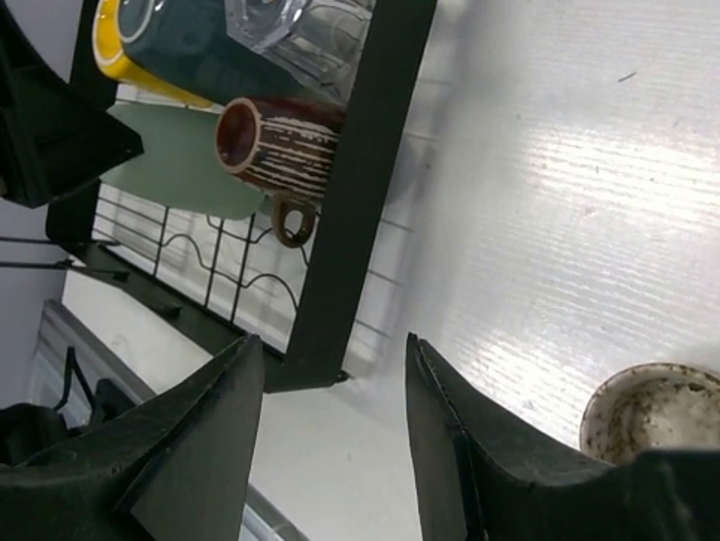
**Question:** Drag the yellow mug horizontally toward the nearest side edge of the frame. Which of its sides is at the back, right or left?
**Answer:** right

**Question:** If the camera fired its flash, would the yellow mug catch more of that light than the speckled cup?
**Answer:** no

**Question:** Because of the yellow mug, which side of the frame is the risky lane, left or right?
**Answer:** left

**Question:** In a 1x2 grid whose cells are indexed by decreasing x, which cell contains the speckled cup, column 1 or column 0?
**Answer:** column 0

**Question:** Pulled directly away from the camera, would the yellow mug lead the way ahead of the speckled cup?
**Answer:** yes

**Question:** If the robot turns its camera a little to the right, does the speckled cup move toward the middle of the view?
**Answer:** yes

